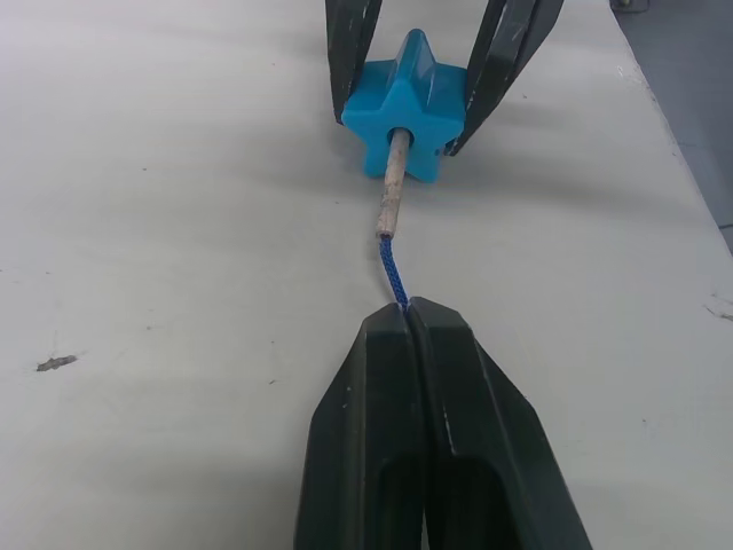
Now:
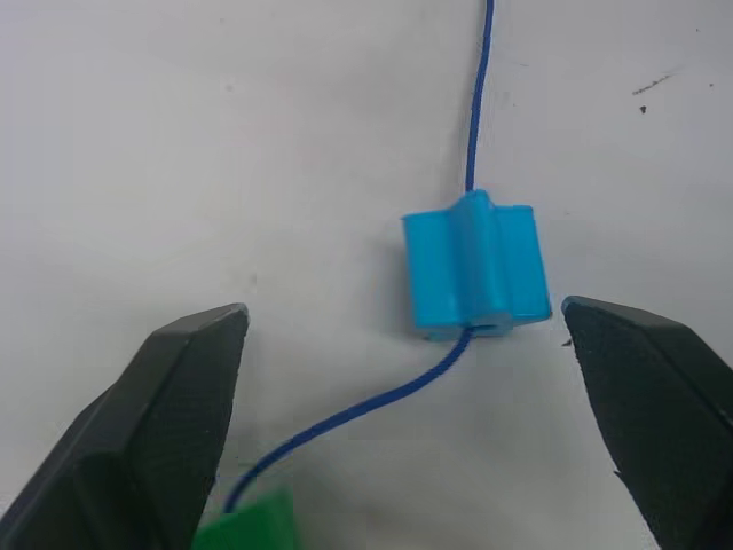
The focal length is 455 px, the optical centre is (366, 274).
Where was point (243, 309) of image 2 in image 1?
moved
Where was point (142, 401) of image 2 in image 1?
on the gripper
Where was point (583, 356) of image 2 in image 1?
on the gripper
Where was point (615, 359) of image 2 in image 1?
on the gripper
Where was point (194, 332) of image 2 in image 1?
on the gripper
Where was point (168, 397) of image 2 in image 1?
on the gripper
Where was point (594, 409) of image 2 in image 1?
on the gripper
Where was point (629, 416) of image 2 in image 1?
on the gripper
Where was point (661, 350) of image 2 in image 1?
on the gripper
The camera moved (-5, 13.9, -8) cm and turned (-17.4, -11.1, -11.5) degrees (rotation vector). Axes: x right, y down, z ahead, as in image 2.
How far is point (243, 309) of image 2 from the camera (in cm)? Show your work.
Same point in image 1: it moved, so can't triangulate
Depth ~ 10.0 cm
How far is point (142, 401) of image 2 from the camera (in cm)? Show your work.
Same point in image 1: it moves with the camera, so can't triangulate
Depth ~ 6.2 cm
